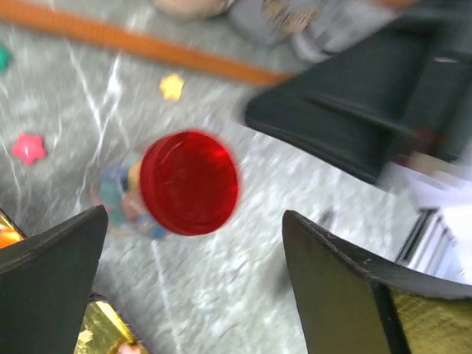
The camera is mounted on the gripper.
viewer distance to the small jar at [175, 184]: 0.184 metres
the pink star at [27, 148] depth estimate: 0.252 metres
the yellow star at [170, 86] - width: 0.022 metres
